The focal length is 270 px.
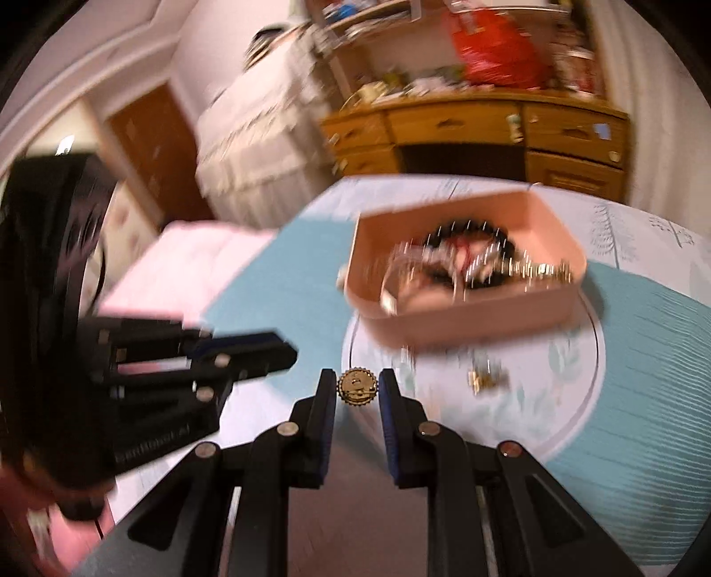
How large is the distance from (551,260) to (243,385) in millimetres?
299

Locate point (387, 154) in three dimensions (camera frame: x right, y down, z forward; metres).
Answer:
(0.122, -0.598, 0.954)

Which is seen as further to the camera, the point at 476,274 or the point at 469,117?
the point at 469,117

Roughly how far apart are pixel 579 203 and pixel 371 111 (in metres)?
0.876

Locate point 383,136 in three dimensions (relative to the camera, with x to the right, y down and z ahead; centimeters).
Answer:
(10.3, -64.9, 89.7)

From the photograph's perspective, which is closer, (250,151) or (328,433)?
(328,433)

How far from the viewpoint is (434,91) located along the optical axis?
0.727m

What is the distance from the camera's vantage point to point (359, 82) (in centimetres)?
102.2

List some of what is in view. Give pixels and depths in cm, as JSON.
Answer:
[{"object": "round gold brooch", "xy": [356, 388], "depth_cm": 12.0}]

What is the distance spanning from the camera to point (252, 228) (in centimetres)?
185.8

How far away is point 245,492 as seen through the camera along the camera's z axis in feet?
0.158

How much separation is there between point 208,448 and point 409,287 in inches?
7.88

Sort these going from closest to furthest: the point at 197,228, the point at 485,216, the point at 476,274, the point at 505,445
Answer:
the point at 505,445, the point at 476,274, the point at 485,216, the point at 197,228

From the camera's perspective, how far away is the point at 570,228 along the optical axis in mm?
212

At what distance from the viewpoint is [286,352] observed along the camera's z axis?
15.2 cm

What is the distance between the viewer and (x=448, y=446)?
0.066 meters

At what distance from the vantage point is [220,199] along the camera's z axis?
1.884 meters

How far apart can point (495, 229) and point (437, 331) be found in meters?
0.124
